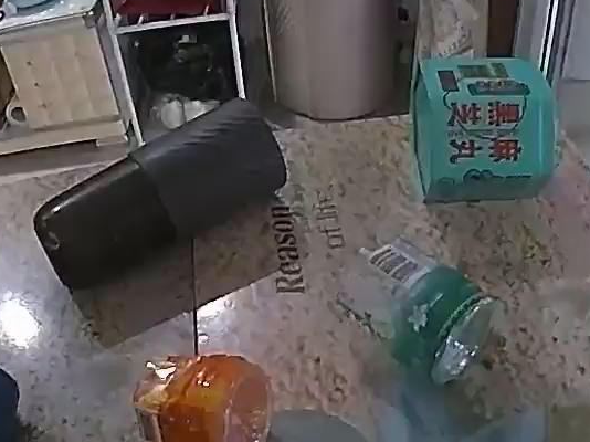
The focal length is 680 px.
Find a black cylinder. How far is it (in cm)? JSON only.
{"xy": [193, 176], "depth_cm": 45.3}
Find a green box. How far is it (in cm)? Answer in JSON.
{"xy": [482, 116], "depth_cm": 44.6}
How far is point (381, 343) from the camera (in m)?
0.435
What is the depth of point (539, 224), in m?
0.500
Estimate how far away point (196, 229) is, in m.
0.475
